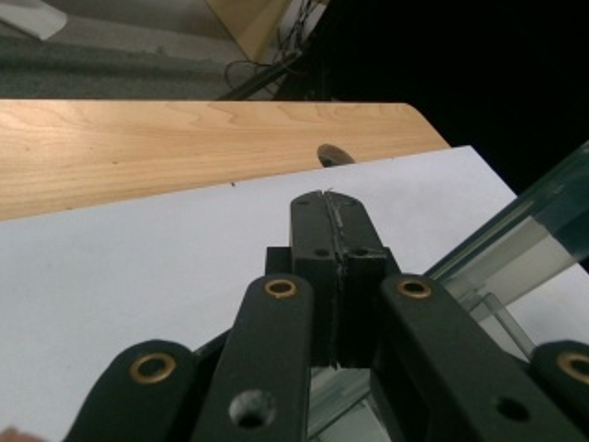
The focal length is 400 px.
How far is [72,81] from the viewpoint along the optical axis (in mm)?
1248

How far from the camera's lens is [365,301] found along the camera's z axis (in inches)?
3.18

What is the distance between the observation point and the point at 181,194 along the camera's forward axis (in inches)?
9.33

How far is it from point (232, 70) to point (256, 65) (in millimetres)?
171

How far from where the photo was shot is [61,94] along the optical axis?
3.908ft

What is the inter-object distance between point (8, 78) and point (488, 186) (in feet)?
4.275

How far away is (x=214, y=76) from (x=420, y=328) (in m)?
1.758

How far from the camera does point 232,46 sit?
74.47 inches

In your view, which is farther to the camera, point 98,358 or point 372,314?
point 98,358

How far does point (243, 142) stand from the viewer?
0.335m

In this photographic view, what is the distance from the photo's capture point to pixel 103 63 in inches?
53.90

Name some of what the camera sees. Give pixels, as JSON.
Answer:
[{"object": "lid", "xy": [571, 209]}]

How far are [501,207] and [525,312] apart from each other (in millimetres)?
150

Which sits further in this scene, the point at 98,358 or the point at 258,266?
the point at 258,266

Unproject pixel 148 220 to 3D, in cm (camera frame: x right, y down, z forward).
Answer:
(-7.9, -0.1, 21.4)

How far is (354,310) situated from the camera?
0.082 metres

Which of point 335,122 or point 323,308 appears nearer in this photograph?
point 323,308

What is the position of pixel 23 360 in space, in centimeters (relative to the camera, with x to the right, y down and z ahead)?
(-10.4, 5.3, 14.9)
